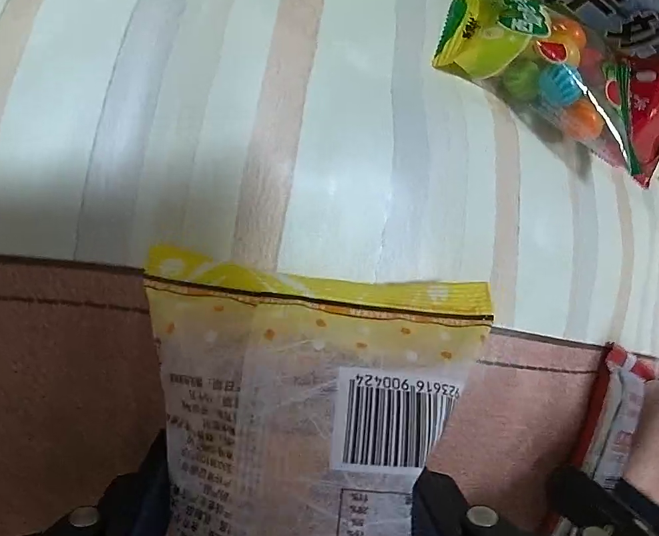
Query: Give the depth of the surface at 69,383 relative to the camera.
1: 14.9 cm
2: 10.1 cm
Result: 2
Query: Could you estimate how far the surface at 49,89 is from the camera?
1: 9.6 cm
2: 5.5 cm
Result: 1
Query: Distance of the surface at 65,91 from camera < 6 cm?
1: No
2: Yes
Result: 1
Query: Give the 3D distance separating the surface at 440,166 and the surface at 49,89.
1: 28.4 cm
2: 2.9 cm
3: 6.2 cm
4: 13.3 cm
Result: 4
Query: Estimate the distance between the camera and the surface at 422,88.
1: 22.5 cm
2: 14.4 cm
Result: 2
Query: Quick sanity check: the surface at 390,472 more than 10 cm out from the camera?
1: No
2: Yes
Result: 1
Query: How far into the scene is the surface at 440,166, counting from the camera?
1: 4.0 cm
2: 7.5 cm
3: 14.2 cm
4: 26.8 cm
Result: 3
Query: What depth would a depth sensor at the camera report for the surface at 58,172?
1: 20.1 cm
2: 9.8 cm
Result: 2
